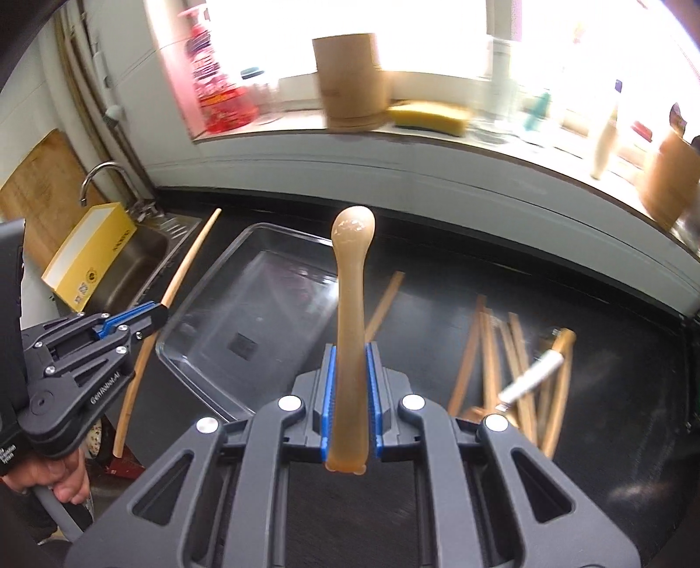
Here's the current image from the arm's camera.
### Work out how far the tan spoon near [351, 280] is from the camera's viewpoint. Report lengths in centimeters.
13.5 cm

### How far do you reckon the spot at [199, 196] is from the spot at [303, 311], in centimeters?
45.6 cm

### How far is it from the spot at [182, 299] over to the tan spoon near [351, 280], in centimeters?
40.3 cm

